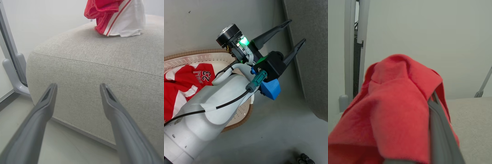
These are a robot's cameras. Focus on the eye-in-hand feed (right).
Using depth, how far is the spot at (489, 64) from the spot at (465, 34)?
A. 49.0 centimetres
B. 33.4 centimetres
A. 49.0 centimetres
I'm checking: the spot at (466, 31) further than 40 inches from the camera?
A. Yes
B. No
B. No
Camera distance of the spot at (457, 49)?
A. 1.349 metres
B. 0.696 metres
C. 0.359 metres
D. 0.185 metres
B. 0.696 metres
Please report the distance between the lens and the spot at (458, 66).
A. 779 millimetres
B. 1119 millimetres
A. 779 millimetres
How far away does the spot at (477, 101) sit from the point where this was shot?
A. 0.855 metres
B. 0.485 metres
B. 0.485 metres
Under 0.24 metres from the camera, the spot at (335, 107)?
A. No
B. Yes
A. No
